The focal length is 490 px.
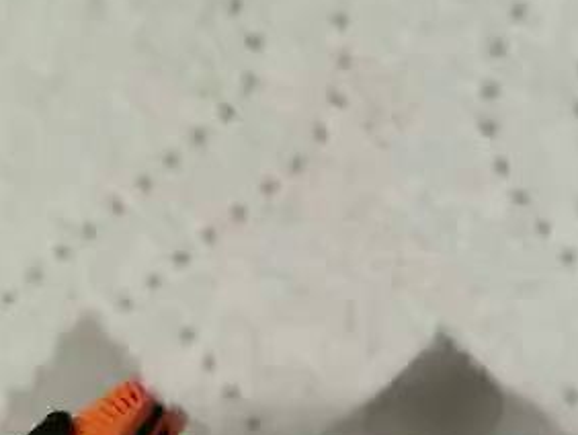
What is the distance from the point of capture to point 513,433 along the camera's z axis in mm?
333

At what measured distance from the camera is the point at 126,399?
155 millimetres

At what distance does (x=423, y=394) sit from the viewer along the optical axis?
0.325m

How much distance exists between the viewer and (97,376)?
36.0 centimetres
